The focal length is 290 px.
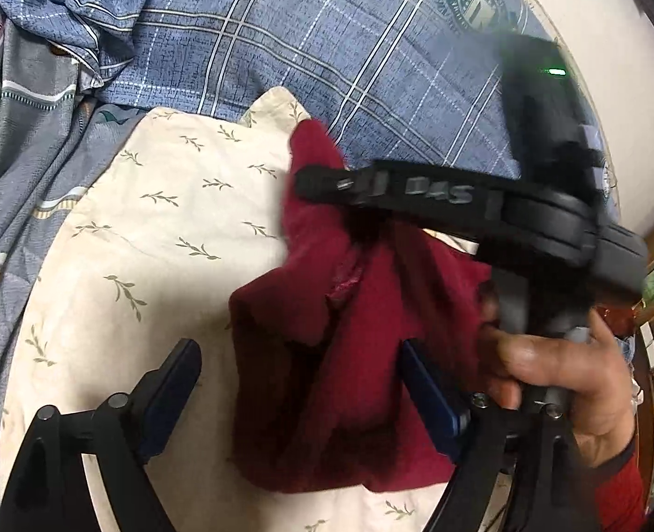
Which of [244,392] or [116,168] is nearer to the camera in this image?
[244,392]

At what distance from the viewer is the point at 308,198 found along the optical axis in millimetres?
149

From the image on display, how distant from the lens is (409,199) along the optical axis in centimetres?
8.9

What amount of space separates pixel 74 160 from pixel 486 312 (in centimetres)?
27.0

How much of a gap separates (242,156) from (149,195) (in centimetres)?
9.7

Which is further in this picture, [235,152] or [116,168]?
[235,152]

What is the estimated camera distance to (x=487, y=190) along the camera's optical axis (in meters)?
0.072

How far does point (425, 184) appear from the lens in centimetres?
8.4

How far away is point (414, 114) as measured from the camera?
0.286 metres

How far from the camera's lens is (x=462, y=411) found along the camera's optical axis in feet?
0.235

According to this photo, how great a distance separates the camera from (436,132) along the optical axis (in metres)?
0.304

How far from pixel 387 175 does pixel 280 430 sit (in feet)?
0.373

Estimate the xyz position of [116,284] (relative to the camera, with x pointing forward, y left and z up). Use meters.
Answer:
(0.108, 0.098, -0.009)

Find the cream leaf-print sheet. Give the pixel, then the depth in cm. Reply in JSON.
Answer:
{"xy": [151, 248], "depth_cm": 12.8}

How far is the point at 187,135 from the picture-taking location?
0.201 metres

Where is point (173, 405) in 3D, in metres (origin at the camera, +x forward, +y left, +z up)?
(0.077, 0.050, -0.046)

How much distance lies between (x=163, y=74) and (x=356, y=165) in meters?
0.238

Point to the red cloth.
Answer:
(337, 355)

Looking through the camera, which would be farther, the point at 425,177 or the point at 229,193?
the point at 229,193

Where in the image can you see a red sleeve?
[620, 502]
